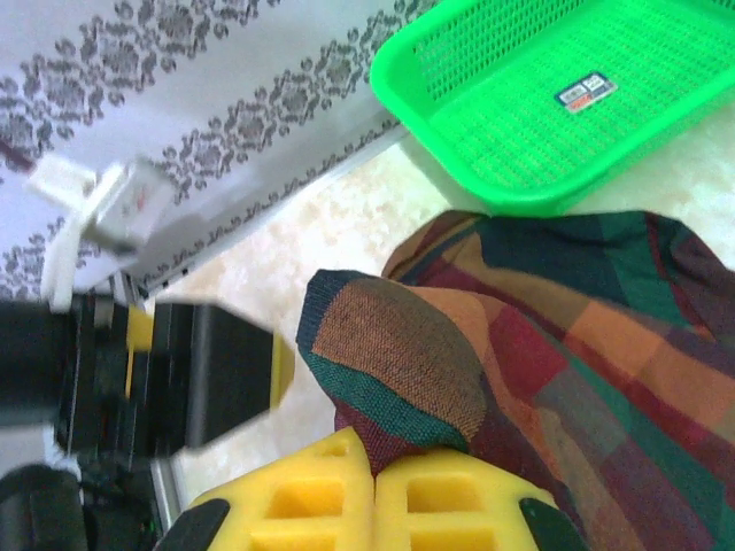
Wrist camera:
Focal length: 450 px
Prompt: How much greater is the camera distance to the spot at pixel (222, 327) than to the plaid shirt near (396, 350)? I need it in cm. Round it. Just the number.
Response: 10

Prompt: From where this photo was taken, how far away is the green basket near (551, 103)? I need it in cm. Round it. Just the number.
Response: 48

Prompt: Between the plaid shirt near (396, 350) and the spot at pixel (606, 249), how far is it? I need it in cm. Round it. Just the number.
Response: 36

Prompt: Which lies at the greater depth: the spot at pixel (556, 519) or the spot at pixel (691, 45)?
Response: spot at pixel (691, 45)

